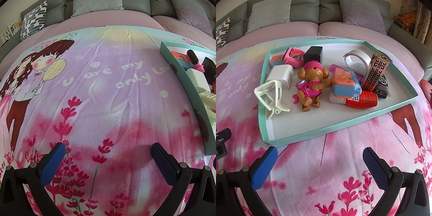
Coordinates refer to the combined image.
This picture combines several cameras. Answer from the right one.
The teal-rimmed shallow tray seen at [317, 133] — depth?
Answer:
4.6 in.
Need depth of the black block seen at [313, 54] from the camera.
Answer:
6.3 in.
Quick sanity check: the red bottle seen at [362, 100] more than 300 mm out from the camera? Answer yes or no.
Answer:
No.
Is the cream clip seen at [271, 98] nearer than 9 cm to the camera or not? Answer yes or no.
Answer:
No.
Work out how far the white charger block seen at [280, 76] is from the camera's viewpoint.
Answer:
5.9 in.
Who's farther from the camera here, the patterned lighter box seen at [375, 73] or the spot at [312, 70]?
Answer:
The spot at [312, 70].
